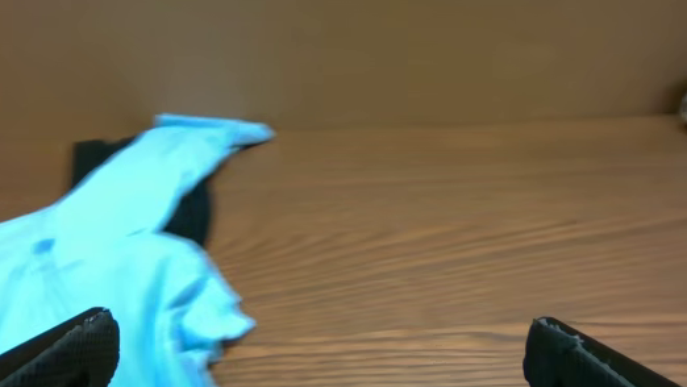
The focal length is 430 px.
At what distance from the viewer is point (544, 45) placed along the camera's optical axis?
58.7cm

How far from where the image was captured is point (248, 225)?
41.5cm

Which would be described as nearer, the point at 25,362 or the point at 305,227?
the point at 25,362

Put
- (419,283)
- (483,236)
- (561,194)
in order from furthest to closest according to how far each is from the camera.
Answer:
(561,194)
(483,236)
(419,283)

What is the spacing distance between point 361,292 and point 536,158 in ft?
1.08

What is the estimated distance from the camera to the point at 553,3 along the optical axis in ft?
1.82

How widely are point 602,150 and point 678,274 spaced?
0.24 meters

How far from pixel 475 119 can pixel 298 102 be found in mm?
265

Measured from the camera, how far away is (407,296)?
0.34 metres

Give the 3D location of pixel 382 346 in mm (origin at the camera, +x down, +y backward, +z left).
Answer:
(105, -297, -26)

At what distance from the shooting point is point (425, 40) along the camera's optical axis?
563 mm

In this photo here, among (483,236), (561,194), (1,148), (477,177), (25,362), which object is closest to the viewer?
(25,362)

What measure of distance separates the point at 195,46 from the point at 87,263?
0.33 m

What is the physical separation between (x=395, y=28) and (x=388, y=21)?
0.042 ft

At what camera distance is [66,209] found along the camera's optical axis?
396 mm

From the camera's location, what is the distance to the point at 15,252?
32.6 centimetres

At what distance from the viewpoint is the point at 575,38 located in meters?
0.59

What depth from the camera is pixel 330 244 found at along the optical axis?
1.289ft

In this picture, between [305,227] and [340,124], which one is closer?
[305,227]

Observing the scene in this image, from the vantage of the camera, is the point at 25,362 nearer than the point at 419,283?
Yes

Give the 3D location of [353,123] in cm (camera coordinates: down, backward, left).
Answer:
(-10.3, -62.2, -1.4)

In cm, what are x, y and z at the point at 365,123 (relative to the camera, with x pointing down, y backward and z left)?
(-10.3, -62.5, -3.1)

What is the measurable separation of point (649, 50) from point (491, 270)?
0.47 metres
